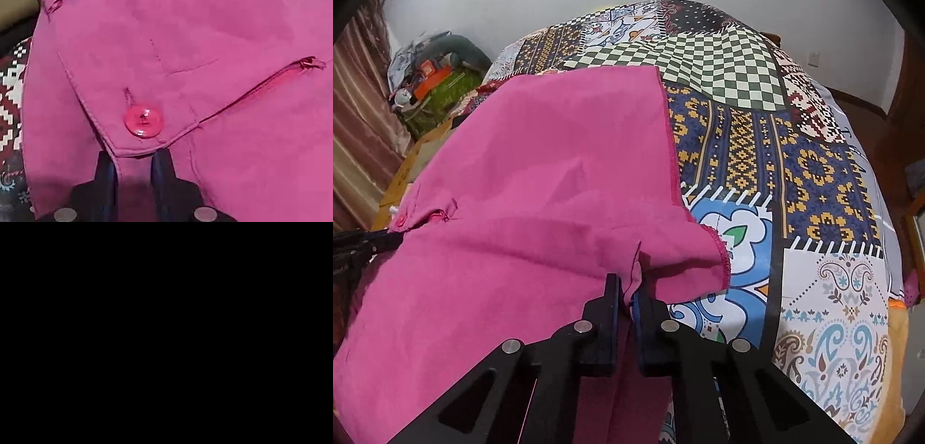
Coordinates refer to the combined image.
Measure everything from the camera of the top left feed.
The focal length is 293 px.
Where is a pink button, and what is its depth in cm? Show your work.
Pixel: (142, 119)
Edges: (124, 115), (162, 129)
Span in the image = √((162 − 124)² + (129 − 115)²) = 40 px
Actual span ≈ 1.6 cm
Distance from the camera = focal length × actual span ÷ span in the image = 293 × 1.6 ÷ 40 = 11.7 cm
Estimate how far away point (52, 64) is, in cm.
13.9
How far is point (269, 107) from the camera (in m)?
0.13
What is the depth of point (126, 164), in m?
0.11
